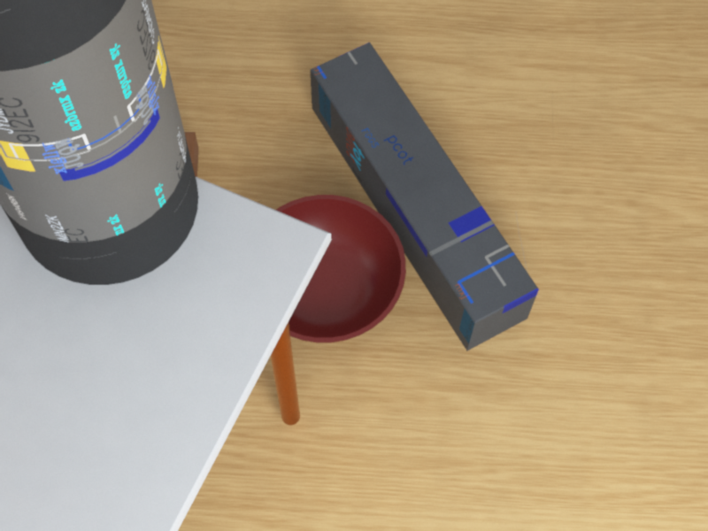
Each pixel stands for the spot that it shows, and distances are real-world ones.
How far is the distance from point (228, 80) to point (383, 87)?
0.385 ft

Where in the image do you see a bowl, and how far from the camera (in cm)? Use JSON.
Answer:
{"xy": [347, 270], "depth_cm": 68.2}

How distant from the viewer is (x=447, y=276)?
0.635 meters

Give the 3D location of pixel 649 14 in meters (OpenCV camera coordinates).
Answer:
(0.204, -0.173, 0.770)

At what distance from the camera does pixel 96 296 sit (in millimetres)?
450

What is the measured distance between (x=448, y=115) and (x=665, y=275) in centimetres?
17.4

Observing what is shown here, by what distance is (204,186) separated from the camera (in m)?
0.471

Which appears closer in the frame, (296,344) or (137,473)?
(137,473)

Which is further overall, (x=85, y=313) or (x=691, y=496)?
(x=691, y=496)

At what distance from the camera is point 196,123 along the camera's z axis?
730mm

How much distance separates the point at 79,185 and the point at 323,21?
0.418 metres

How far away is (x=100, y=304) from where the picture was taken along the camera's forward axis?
44.8 cm

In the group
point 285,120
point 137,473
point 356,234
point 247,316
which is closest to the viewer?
point 137,473

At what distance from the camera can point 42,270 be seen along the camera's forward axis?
1.491 feet

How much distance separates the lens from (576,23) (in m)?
0.766

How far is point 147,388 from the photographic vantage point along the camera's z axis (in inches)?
17.06

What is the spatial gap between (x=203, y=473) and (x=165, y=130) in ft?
0.424

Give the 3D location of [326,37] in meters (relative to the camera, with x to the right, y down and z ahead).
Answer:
(-0.019, -0.155, 0.760)
